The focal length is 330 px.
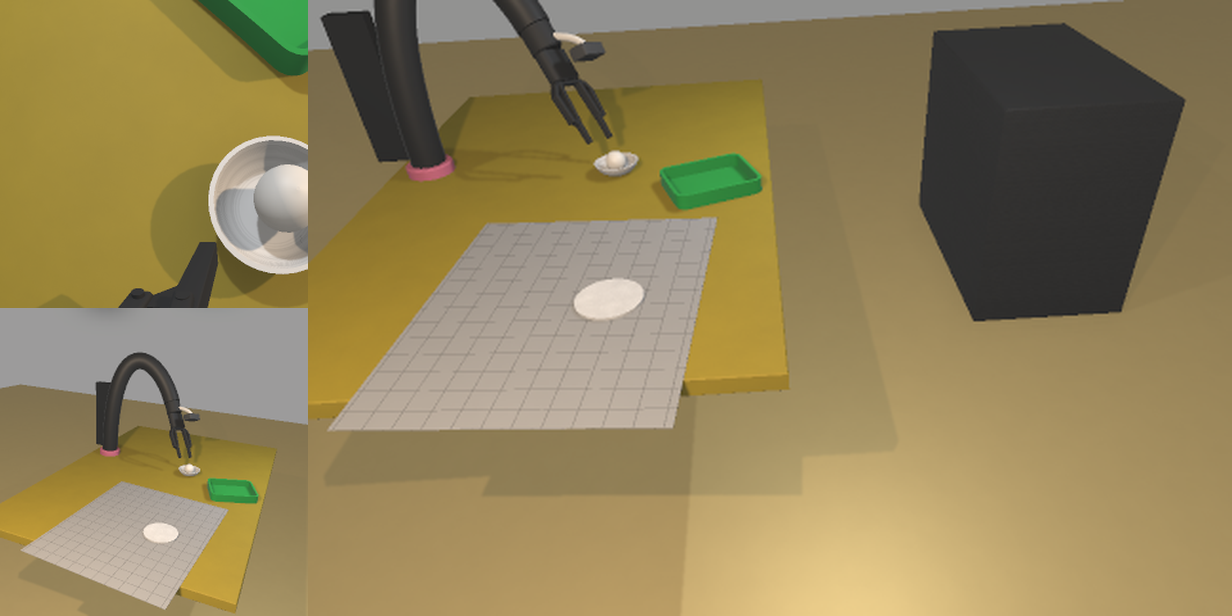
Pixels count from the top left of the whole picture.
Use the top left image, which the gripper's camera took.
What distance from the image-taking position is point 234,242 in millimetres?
178

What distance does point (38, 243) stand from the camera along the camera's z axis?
20.3 cm

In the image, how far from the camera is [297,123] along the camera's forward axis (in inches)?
8.63

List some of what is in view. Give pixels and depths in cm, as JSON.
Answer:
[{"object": "bowl", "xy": [245, 220], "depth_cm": 19.2}, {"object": "ball", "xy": [287, 198], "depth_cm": 15.6}]

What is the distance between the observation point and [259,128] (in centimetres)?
22.0

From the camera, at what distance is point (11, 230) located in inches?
8.18

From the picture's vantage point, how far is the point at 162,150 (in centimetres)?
22.0

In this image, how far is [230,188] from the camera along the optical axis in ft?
0.65

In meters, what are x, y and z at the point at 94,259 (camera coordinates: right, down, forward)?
(-0.040, 0.064, 0.196)

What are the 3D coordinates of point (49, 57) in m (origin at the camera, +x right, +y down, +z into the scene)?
(-0.092, -0.077, 0.261)

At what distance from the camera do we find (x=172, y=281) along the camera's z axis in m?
0.19
